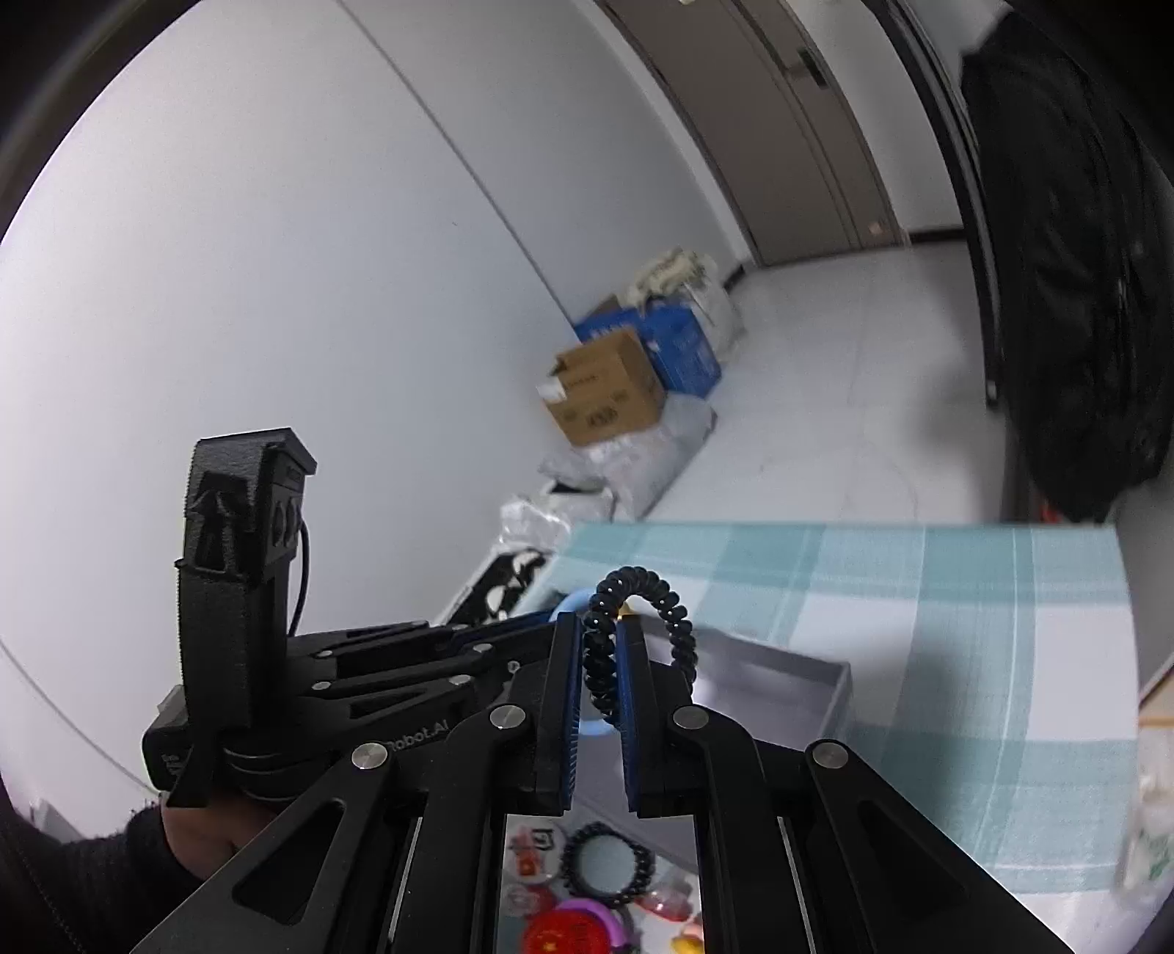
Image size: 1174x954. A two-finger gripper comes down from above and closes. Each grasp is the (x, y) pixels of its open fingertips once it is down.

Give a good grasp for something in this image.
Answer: [[646, 895], [695, 811]]

